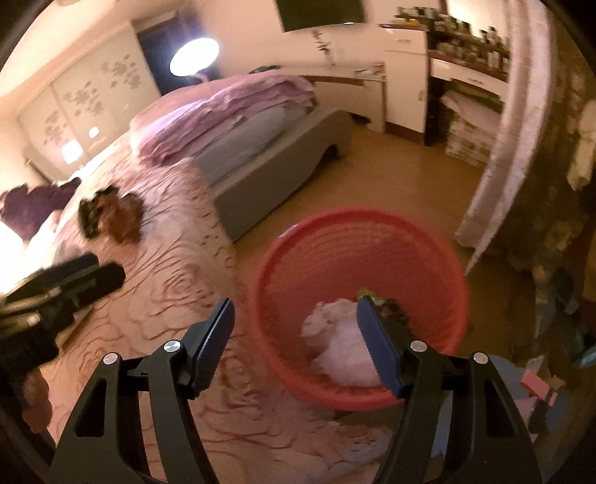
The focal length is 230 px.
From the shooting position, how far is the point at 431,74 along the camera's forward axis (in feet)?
2.70

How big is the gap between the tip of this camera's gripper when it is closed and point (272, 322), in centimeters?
9.9

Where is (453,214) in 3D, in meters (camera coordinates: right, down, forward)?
(0.717, -0.141, 0.862)

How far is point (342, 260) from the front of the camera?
288mm

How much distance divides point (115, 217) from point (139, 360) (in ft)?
0.70

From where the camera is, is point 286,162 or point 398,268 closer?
point 398,268

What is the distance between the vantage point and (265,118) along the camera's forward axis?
35.08 inches

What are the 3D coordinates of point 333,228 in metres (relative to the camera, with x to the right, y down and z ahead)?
(0.044, -0.019, 0.263)

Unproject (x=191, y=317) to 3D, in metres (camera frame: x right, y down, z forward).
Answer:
(-0.080, 0.055, 0.157)

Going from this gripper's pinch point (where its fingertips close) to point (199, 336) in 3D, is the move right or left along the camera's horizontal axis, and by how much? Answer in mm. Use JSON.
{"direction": "left", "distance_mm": 40}

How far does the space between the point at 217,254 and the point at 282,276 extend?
0.283 feet

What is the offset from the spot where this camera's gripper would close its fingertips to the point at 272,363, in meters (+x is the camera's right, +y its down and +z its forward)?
(-0.020, 0.060, 0.039)

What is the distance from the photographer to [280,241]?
24.4 cm

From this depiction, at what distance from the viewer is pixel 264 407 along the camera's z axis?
0.16m

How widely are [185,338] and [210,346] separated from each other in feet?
0.04

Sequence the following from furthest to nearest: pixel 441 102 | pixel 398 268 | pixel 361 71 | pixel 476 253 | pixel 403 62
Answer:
1. pixel 361 71
2. pixel 441 102
3. pixel 403 62
4. pixel 476 253
5. pixel 398 268

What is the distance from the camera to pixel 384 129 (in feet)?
4.49

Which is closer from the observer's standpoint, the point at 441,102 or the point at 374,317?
the point at 374,317

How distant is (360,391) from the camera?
0.16 metres

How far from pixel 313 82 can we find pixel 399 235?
5.754 feet

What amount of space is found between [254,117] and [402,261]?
88.9 cm

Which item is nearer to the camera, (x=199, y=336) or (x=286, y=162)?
(x=199, y=336)

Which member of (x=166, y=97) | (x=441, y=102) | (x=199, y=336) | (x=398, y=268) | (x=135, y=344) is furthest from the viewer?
(x=166, y=97)

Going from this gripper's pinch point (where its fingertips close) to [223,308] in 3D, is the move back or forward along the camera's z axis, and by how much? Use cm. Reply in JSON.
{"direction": "back", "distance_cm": 2.5}

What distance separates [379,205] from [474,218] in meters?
0.46

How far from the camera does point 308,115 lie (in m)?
1.04

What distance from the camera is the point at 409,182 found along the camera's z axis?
3.395 feet
